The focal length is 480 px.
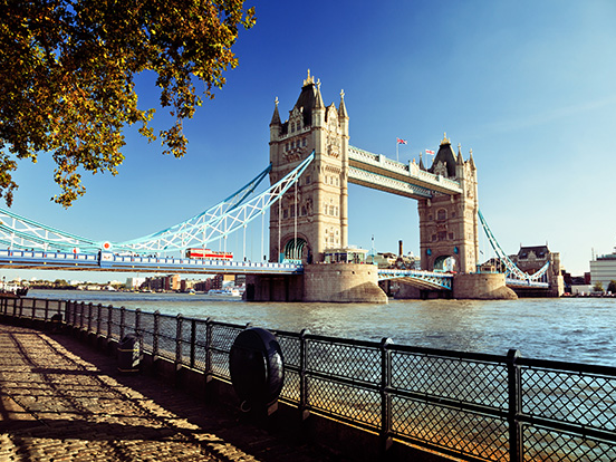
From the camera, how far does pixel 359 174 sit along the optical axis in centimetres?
7627

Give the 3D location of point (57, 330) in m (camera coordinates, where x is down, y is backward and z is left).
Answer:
(3.57, -17.07, 8.94)

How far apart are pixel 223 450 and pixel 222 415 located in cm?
141

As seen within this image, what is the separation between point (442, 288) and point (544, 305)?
18183 mm

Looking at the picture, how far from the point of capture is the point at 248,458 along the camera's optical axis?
211 inches

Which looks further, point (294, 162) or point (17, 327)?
point (294, 162)

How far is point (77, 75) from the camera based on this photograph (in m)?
8.30

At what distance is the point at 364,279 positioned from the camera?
57.6 m

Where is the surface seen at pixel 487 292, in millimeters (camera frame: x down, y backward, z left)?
(9958, -76549, -28797)

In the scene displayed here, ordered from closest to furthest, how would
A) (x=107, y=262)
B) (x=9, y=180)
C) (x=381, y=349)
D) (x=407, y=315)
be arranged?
(x=381, y=349)
(x=9, y=180)
(x=407, y=315)
(x=107, y=262)

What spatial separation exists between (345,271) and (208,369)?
1940 inches

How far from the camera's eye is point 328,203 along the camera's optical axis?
229ft

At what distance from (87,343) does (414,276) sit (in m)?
60.4

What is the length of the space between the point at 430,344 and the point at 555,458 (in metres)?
13.2

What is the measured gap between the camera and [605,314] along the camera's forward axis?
4371cm

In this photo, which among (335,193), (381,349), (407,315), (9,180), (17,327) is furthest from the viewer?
(335,193)

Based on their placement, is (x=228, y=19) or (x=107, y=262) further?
(x=107, y=262)

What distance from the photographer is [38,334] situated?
16.4 meters

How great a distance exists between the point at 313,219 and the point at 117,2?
6161 centimetres

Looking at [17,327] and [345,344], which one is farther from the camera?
[17,327]

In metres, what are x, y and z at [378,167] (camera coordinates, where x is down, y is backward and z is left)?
(-10.17, -76.95, -11.45)

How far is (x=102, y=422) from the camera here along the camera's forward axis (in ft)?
21.0

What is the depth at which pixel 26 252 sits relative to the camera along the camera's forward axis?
143 ft
